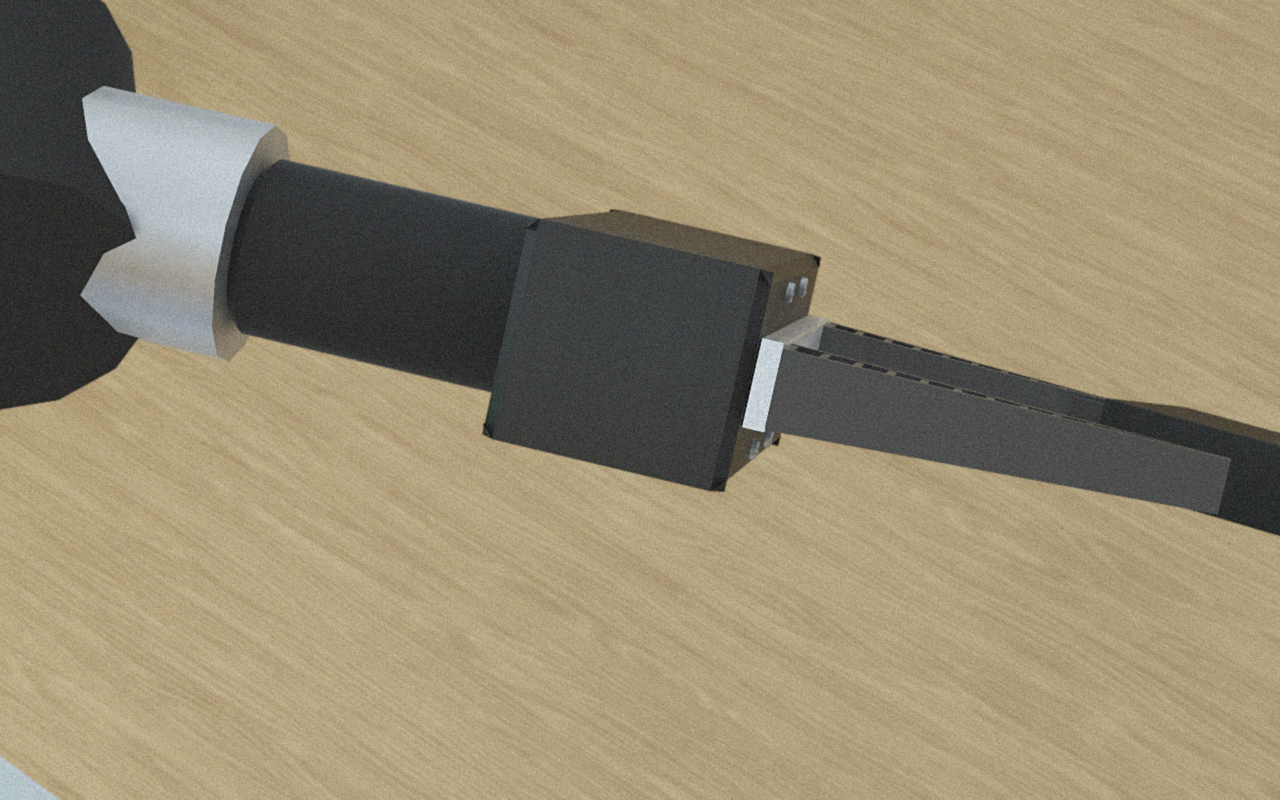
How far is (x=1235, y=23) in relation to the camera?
8.522 ft

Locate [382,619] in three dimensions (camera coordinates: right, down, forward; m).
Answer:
(-0.170, 0.145, 2.218)

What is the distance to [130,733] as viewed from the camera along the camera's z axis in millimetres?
2161

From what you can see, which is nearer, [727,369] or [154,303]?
[727,369]

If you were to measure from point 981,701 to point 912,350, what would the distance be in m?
1.31

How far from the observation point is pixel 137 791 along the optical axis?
2.13 m

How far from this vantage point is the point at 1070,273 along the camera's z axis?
7.918 ft

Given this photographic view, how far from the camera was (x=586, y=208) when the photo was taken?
2488 millimetres

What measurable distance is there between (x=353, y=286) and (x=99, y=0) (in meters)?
0.12

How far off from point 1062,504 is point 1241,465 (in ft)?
4.83

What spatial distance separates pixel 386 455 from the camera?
232.2cm

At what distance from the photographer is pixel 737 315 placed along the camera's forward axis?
2.487 ft

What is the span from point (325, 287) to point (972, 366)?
0.17 metres

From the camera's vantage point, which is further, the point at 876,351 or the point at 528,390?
the point at 876,351

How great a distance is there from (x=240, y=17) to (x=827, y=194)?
512 mm

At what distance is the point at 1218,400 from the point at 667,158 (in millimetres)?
466

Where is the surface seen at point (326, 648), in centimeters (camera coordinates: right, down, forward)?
(-20.5, 16.3, 220.3)

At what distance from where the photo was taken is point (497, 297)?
0.81 m

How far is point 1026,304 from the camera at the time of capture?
239.3cm

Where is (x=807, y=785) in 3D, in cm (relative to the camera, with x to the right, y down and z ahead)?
(10.5, 24.1, 210.4)
